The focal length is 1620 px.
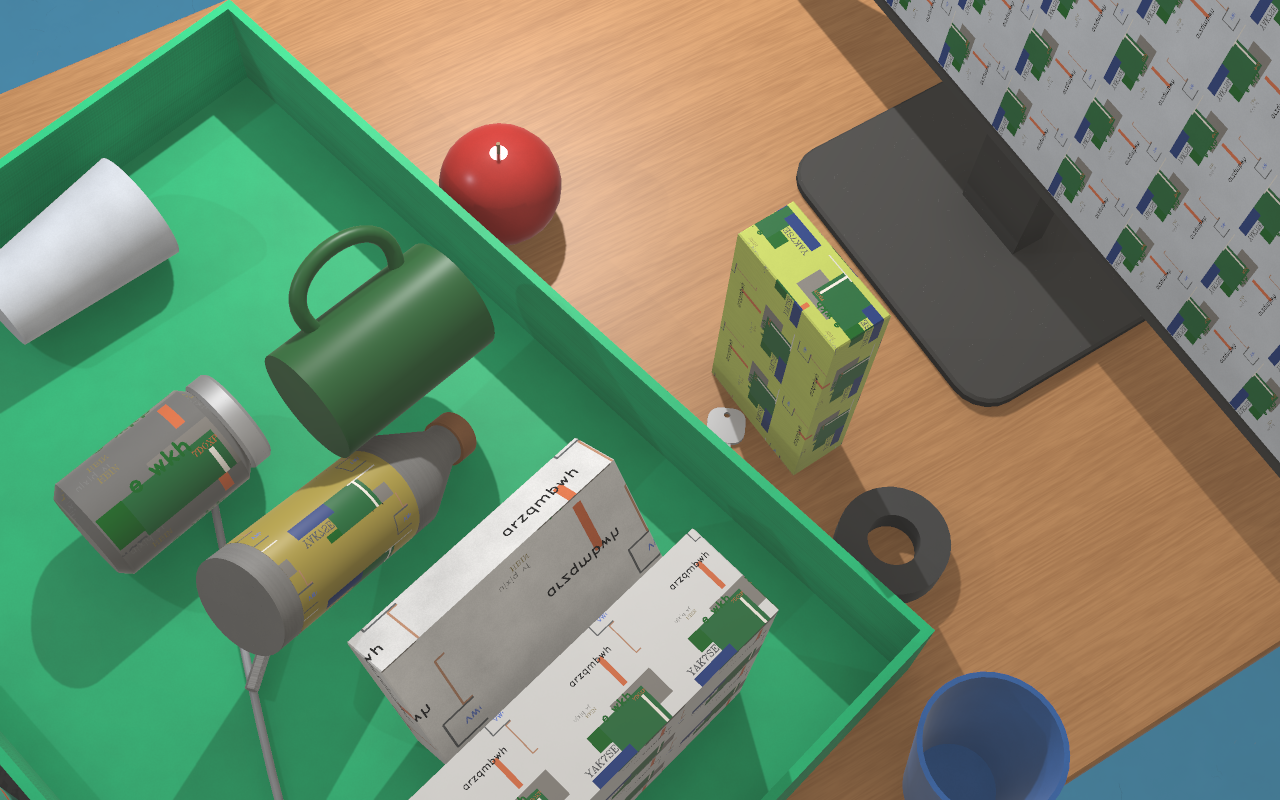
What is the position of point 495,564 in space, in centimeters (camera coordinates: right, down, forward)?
(-7.7, 8.8, 86.7)

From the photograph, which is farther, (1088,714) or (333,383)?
(1088,714)

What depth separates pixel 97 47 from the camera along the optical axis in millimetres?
2222

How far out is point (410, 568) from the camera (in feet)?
3.163

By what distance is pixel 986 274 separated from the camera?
1063 mm

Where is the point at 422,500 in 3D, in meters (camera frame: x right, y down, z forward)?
(-0.124, 0.057, 0.921)

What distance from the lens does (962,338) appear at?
1.041 m

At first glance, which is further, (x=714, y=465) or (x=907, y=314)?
(x=907, y=314)

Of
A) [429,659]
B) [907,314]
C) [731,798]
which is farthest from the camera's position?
[907,314]

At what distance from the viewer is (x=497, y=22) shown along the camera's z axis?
1146 millimetres

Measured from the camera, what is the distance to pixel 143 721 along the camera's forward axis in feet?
3.010

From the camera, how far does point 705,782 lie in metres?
0.917

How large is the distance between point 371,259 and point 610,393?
188mm

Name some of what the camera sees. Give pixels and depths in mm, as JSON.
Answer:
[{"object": "box", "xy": [796, 337], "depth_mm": 887}]

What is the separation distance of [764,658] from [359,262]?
366mm

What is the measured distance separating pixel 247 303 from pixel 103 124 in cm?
14.6

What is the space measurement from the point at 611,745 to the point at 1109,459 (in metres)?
0.422

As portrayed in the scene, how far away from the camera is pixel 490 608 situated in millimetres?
873
